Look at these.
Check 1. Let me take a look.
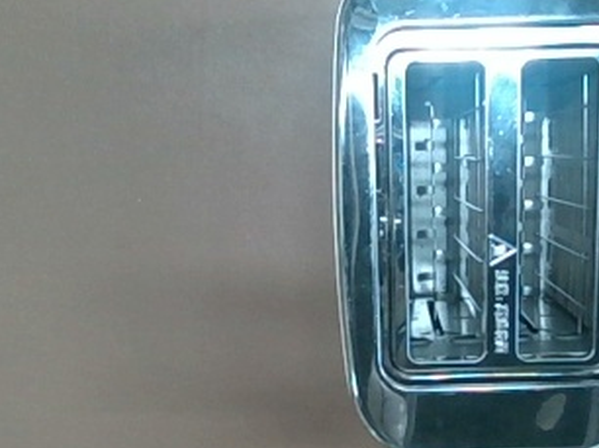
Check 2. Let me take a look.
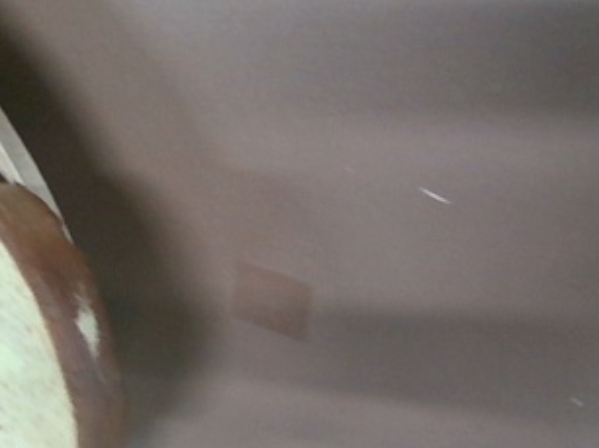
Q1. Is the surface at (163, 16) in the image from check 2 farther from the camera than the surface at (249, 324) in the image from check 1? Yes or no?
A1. no

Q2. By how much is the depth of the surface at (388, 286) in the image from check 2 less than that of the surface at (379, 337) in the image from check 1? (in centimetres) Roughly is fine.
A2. 11 cm

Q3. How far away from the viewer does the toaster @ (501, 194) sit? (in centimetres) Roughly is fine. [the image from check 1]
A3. 35 cm

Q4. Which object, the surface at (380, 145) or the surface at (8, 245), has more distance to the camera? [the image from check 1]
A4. the surface at (8, 245)

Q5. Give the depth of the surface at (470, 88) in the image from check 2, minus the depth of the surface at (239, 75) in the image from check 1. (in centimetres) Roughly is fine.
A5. -32 cm

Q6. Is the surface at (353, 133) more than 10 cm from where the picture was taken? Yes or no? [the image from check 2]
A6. yes

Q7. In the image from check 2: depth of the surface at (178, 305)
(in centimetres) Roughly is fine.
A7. 28 cm

